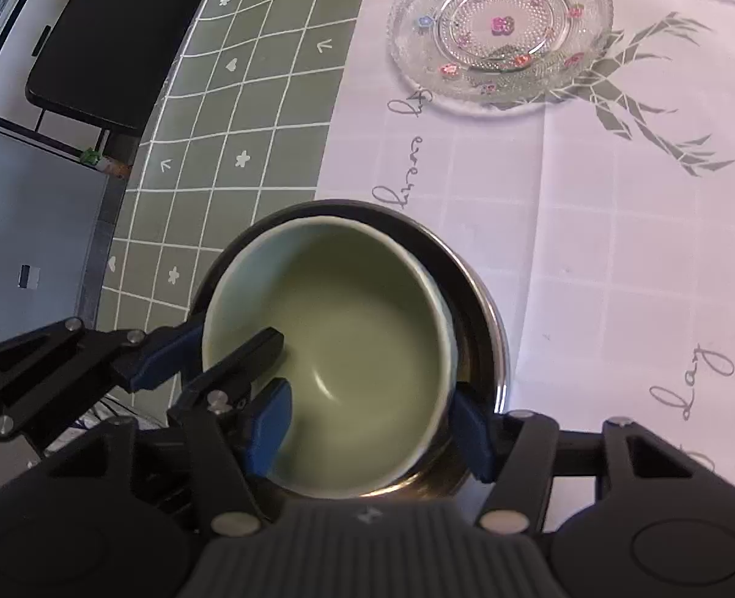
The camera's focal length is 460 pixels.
measured depth of the spot at <83, 166> ... 147 cm
far object the spot at <537, 292> vs the spot at <423, 172> ... the spot at <423, 172>
the spot at <240, 377> depth ... 14 cm
camera distance difference the spot at <145, 226> vs the spot at <419, 164> ... 11 cm
range to the spot at <263, 73> ... 33 cm
spatial distance the spot at <419, 164> to the spot at <537, 292> ... 10 cm
